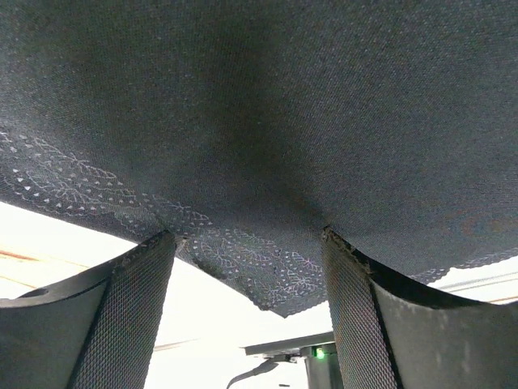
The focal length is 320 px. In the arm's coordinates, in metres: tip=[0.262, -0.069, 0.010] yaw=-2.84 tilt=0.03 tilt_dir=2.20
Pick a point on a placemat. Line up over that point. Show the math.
Placemat: pixel (259, 121)
Spot straight below the gripper: (246, 233)
Offset right in the image ≈ 0.007 m
Offset up in the image ≈ 0.068 m
Image right, in the arm's axes = (cos(yaw), sin(yaw)) = (cos(-2.84), sin(-2.84)) = (-0.955, -0.297)
Image up, in the arm's axes = (-sin(yaw), cos(yaw)) = (0.297, -0.955)
Move = offset right × image right + offset up × image up = 0.007 × (-0.955, -0.297) + 0.068 × (0.297, -0.955) = (0.014, -0.067) m
Target = tip + move = (0.262, -0.069) + (0.014, -0.067) = (0.276, -0.136) m
Distance to move = √(0.014² + (-0.067)²) = 0.068 m
Lined up already (within 0.02 m)? 0.068 ≥ 0.02, so no
